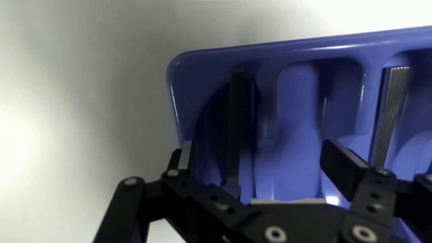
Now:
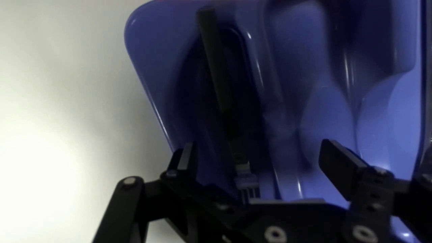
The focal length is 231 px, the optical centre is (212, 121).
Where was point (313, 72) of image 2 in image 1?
[299, 117]
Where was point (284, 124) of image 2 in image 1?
[271, 151]
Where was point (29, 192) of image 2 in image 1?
[30, 173]
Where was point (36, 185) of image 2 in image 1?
[39, 168]
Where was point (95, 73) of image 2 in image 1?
[123, 83]
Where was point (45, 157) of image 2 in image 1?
[55, 144]
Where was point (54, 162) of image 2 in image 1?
[63, 150]
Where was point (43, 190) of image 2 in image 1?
[45, 172]
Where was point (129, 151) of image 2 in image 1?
[137, 151]
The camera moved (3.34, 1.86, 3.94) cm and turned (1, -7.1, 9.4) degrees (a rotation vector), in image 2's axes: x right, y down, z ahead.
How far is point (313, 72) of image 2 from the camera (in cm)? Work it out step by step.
Same point in image 1: (299, 117)
Lens distortion: small
Corrected for the turn = (299, 117) rotated by (-1, 7.1, -9.4) degrees = (332, 104)
Disparity in y = 104 − 72 = 32 px
Pixels from centre = 104 − 121 = -17 px
Depth = (focal length × move down − pixels from centre × move ahead) ÷ disparity = (231 × 1.86 − (-17) × 3.94) ÷ 32 = (429.66 − (-66.98)) ÷ 32 = 496.64 ÷ 32 = 15.5 cm
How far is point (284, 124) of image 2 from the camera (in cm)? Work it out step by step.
Same point in image 1: (271, 151)
Lens distortion: small
Corrected for the turn = (271, 151) rotated by (-1, 7.1, -9.4) degrees = (307, 144)
Disparity in x = 307 − 284 = 23 px
Pixels from centre = 307 − 212 = 95 px
Depth = (focal length × move right − pixels from centre × move ahead) ÷ disparity = (231 × 3.34 − 95 × 3.94) ÷ 23 = (771.54 − 374.3) ÷ 23 = 397.24 ÷ 23 = 17.3 cm
